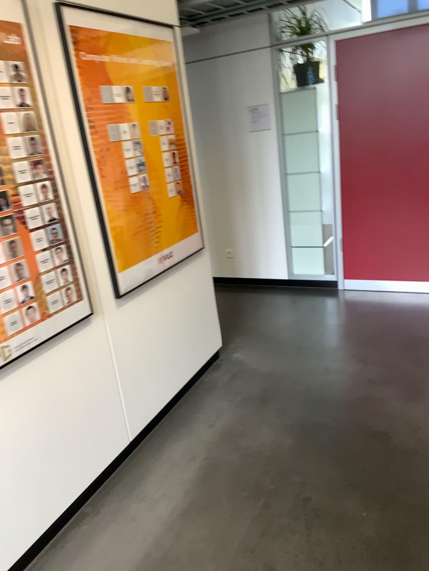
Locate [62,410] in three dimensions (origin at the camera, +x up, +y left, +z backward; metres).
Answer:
(-0.57, 0.65, -2.06)

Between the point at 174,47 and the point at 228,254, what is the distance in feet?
8.00

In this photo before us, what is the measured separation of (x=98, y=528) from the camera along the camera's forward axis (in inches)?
80.6

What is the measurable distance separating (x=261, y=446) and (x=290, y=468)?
0.74 feet

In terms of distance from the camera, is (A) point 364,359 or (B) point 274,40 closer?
(A) point 364,359

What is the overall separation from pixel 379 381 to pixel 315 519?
115 centimetres

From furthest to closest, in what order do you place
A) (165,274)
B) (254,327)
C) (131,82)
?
(254,327) → (165,274) → (131,82)

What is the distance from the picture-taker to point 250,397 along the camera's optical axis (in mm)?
2912

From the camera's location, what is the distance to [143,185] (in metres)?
2.50

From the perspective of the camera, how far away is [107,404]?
2.33 m

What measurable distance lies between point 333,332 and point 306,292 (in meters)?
0.88

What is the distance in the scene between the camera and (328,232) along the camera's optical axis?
441cm

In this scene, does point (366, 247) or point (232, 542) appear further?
point (366, 247)

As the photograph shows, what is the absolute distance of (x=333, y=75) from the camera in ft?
12.8

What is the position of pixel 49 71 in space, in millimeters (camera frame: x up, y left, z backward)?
(841, 663, -1928)

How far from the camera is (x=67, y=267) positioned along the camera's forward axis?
2035mm

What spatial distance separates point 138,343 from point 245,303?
6.47 ft

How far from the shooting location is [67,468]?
2.09 meters

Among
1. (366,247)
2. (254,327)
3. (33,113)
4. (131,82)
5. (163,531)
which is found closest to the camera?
(33,113)

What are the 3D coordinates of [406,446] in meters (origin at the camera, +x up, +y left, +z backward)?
(-0.81, -0.93, -2.31)

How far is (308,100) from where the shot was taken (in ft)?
13.9

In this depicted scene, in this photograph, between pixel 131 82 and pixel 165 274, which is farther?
pixel 165 274

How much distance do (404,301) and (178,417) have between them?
228cm
